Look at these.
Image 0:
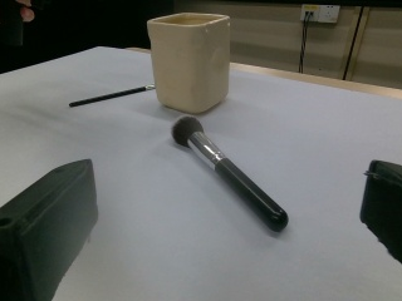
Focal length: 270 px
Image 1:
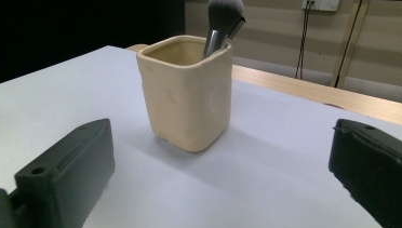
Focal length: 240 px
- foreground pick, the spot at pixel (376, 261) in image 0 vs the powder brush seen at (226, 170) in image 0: spot at pixel (376, 261) in image 0
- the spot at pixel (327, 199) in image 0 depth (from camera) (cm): 22
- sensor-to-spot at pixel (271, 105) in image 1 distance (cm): 34
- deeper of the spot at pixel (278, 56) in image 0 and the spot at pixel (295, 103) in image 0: spot at pixel (278, 56) in image 0
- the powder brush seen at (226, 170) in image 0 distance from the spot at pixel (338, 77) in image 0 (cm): 143
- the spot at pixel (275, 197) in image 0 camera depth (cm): 23
